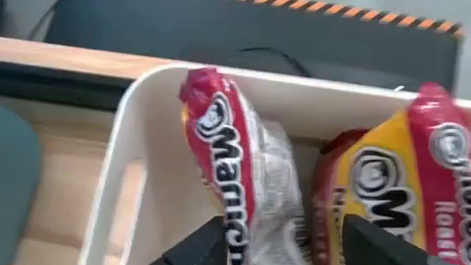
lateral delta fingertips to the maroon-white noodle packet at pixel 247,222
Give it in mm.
For the maroon-white noodle packet at pixel 247,222: 14 mm left.
